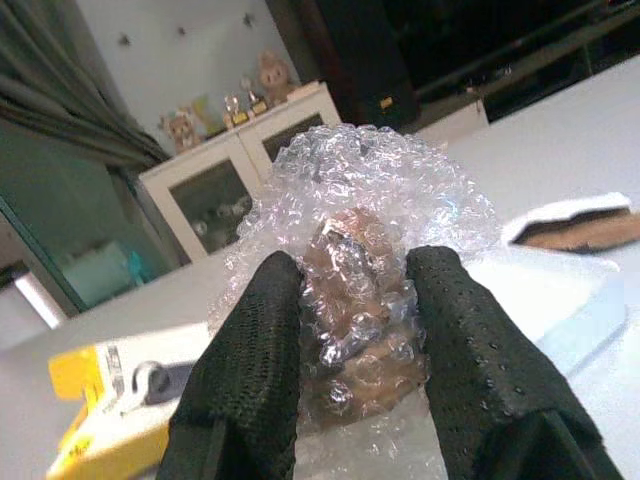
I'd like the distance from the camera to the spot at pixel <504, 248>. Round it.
0.25 metres.
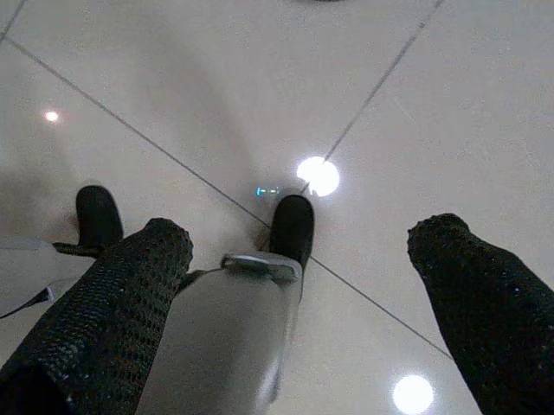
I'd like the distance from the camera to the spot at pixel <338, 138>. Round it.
0.56 metres.
